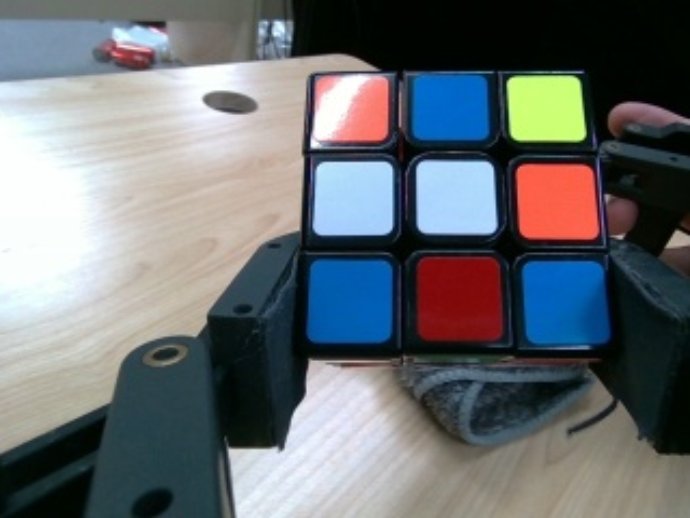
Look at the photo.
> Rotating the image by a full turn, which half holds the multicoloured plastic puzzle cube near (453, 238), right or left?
right
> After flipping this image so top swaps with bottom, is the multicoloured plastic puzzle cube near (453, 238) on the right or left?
right
